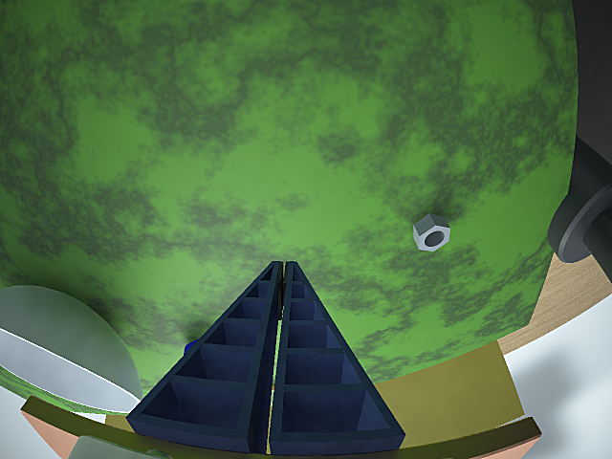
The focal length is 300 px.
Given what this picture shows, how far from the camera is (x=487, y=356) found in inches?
21.59

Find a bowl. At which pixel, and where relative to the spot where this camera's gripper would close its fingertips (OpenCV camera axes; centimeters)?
[70, 341], offset (-13.9, 5.0, 1.7)

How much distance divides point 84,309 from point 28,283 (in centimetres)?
7.4

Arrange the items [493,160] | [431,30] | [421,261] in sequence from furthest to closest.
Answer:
[421,261] → [493,160] → [431,30]

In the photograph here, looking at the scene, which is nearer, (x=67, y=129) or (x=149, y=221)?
(x=67, y=129)

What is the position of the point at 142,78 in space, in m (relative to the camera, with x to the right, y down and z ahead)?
(-0.066, -0.060, 0.098)

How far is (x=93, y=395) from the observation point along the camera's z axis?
0.747ft

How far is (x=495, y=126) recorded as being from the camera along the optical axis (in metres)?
0.124

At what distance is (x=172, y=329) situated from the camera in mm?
228

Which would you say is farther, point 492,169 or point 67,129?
point 492,169

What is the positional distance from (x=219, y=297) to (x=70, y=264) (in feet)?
0.373

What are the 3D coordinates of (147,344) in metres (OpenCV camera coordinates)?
(-0.153, 0.111, 0.249)

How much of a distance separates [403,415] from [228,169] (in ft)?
2.163

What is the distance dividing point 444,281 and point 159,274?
20.3cm

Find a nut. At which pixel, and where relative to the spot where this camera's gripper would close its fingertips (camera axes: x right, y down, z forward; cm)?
(428, 227), offset (7.6, -2.2, 3.4)

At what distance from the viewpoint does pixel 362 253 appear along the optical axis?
7.05 inches

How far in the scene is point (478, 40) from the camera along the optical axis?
0.095m

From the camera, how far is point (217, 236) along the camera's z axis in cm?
16.0

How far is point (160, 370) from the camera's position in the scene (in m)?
0.296
